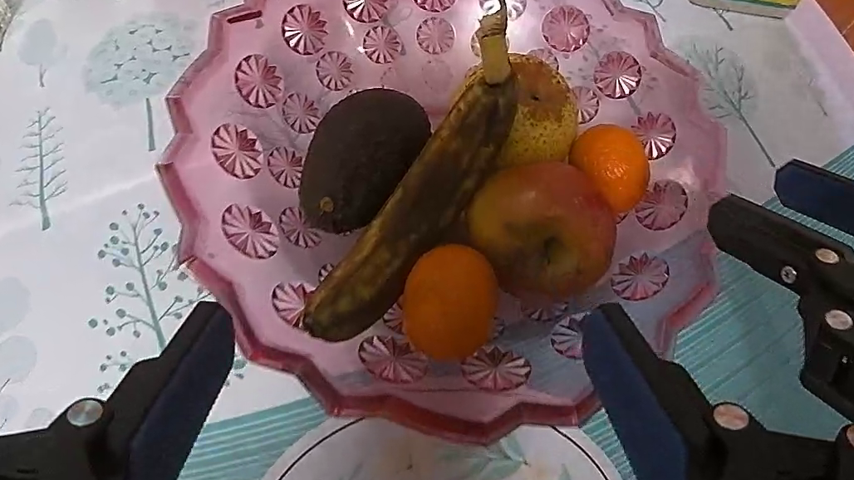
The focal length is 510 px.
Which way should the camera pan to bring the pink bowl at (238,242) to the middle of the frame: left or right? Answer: left
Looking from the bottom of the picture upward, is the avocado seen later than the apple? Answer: yes
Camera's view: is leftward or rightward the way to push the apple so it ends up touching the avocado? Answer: leftward
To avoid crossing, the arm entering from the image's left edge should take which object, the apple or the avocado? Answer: the avocado
